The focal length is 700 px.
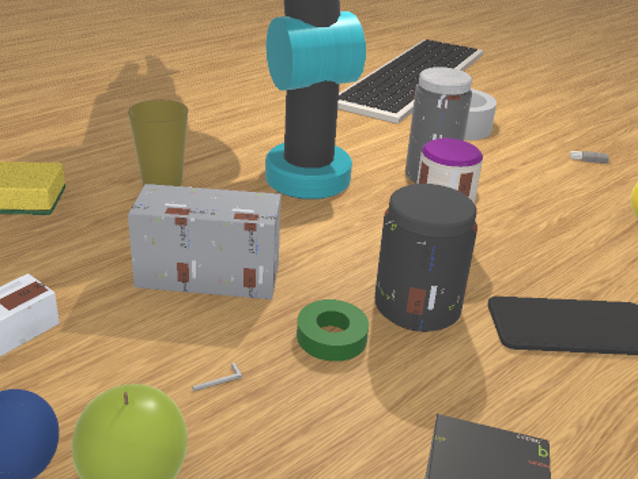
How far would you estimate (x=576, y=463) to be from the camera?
1.907ft

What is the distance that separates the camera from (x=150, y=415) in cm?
49.3

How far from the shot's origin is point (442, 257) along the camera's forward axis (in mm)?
650

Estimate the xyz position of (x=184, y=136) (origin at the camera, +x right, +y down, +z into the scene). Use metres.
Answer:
(-0.173, -0.132, 0.882)

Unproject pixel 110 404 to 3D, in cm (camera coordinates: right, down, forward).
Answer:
(-14.7, 11.6, 49.5)

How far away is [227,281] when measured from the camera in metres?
0.719

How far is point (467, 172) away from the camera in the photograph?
2.482 ft

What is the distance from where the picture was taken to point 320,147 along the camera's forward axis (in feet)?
2.941

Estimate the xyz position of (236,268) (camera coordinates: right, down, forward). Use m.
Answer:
(-0.085, 0.029, 0.711)

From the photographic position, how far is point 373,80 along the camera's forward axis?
125.9 centimetres

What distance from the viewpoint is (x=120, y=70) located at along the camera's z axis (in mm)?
1289

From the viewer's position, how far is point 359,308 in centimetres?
72.8
